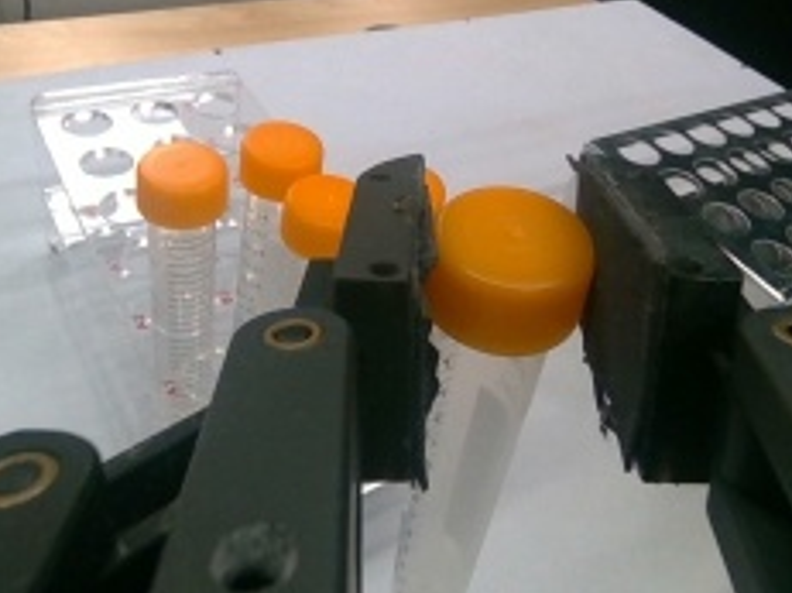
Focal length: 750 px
Before I do anything, I need to know how wide the orange cap seen at (180, 169) is. Give it in centimeters. Roughly is fine. Answer: roughly 2 centimetres
Which one is more in the foreground, the orange-capped tube seen at (509, 282) or the orange cap seen at (180, 169)? Answer: the orange-capped tube
I want to know how far the orange cap seen at (180, 169) is from the orange-capped tube seen at (509, 282). Give it in centimeters. Roughly is fine. Answer: roughly 10 centimetres
